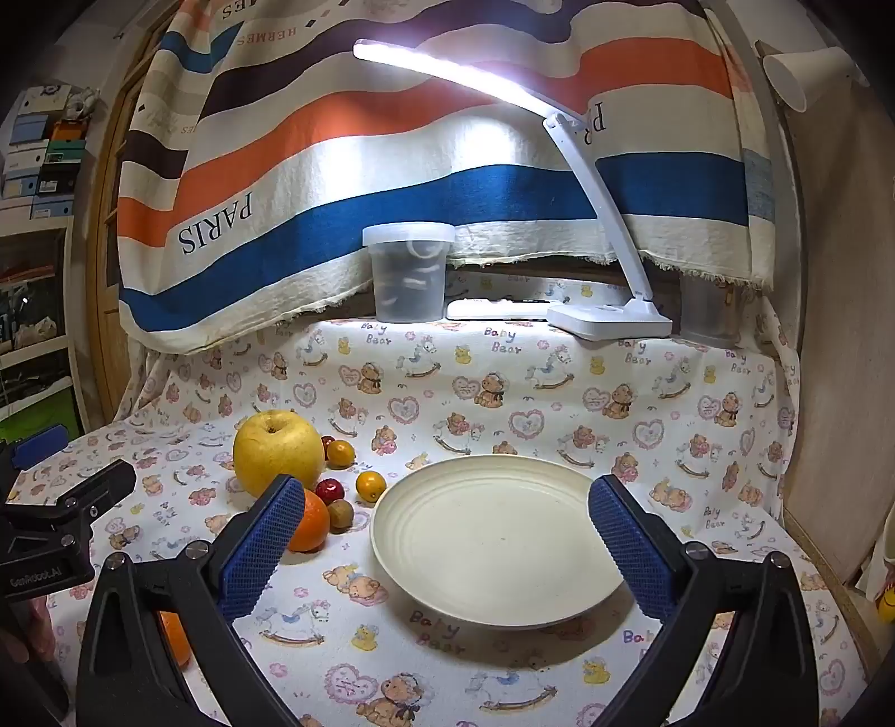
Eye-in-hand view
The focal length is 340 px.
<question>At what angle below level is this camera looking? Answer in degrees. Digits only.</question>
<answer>14</answer>
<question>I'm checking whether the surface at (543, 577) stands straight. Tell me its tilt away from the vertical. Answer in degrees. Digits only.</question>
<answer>88</answer>
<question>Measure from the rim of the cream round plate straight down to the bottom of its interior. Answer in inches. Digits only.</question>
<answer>0.8</answer>
